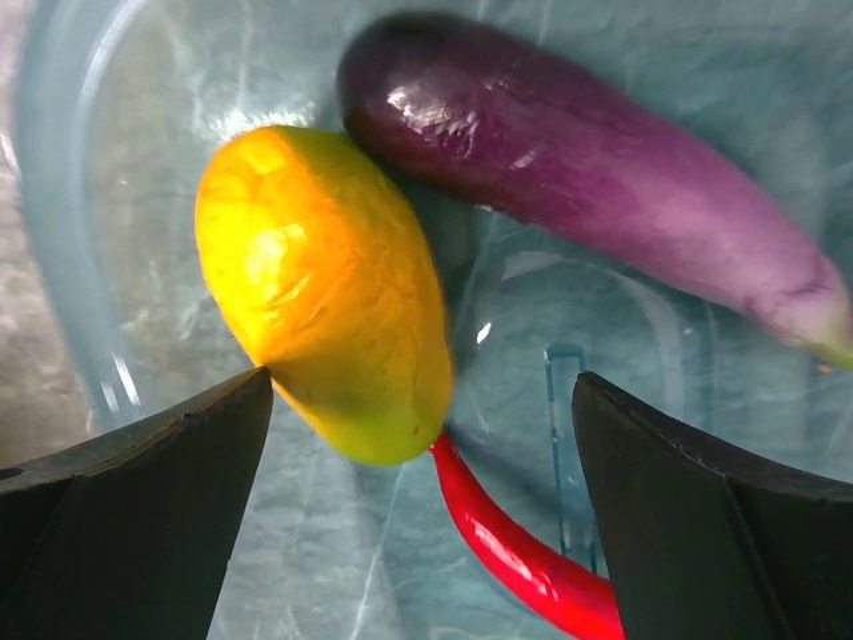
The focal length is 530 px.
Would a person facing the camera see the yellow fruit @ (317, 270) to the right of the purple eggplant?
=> yes
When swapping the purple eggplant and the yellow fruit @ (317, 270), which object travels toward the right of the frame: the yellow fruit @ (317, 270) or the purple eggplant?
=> the yellow fruit
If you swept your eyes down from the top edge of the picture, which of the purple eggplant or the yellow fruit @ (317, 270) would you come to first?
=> the purple eggplant
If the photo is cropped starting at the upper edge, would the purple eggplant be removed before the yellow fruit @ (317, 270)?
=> yes
